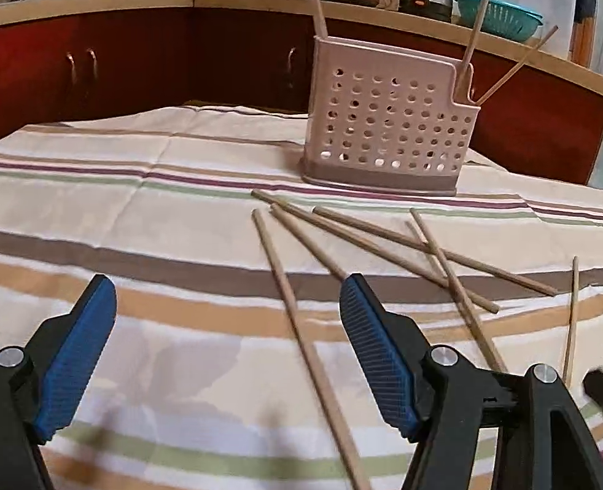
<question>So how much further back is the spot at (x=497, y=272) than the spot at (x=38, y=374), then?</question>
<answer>23.5 cm</answer>
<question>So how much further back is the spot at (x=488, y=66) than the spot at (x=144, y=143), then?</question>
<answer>24.6 cm</answer>
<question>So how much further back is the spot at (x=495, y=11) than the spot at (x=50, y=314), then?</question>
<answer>59.0 cm</answer>
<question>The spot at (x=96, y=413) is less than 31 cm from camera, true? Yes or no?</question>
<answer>yes</answer>
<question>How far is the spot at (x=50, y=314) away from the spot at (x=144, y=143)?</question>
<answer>27.2 cm</answer>
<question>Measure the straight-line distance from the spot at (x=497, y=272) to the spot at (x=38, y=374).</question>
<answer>32.6 cm</answer>
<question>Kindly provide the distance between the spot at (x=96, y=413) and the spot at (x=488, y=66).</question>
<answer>83.0 cm</answer>
